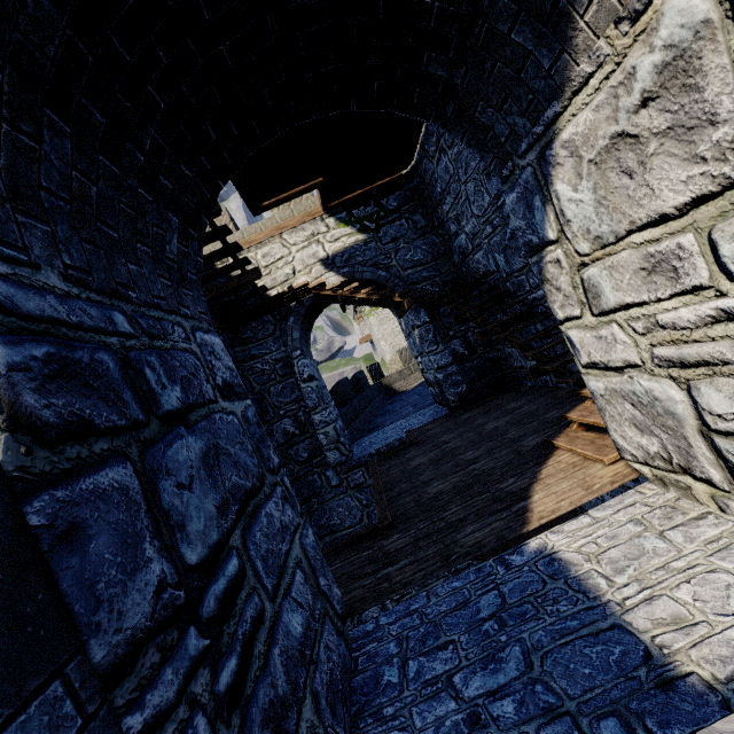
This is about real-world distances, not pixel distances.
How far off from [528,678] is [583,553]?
106 centimetres

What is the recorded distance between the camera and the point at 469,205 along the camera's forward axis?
23.9 ft

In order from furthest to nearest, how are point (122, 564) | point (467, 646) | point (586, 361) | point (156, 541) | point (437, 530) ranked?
point (437, 530), point (586, 361), point (467, 646), point (156, 541), point (122, 564)

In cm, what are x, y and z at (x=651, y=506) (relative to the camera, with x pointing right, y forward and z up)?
(224, 289, -110)

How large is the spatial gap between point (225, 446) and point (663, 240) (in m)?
2.80

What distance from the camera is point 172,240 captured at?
8.62ft

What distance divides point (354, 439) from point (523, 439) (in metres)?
6.56

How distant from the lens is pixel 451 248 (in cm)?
895

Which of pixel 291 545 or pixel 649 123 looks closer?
pixel 649 123

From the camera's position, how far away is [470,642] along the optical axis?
7.94 feet

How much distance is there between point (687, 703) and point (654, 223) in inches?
91.7

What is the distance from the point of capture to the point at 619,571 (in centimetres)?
243

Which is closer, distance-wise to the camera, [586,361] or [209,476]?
[209,476]

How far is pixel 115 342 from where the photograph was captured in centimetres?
164

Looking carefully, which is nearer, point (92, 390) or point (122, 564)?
point (122, 564)

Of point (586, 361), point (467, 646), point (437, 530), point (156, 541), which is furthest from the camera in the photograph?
point (437, 530)

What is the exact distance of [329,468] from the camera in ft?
29.7

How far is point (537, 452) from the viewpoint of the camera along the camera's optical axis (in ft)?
15.5

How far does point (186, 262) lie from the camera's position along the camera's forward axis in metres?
2.85

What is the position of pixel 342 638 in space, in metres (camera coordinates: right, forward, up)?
(-0.18, 2.73, -2.02)

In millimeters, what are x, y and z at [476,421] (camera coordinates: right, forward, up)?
(2194, 7352, -1091)

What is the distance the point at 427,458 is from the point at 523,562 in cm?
359

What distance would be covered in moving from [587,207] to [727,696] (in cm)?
262
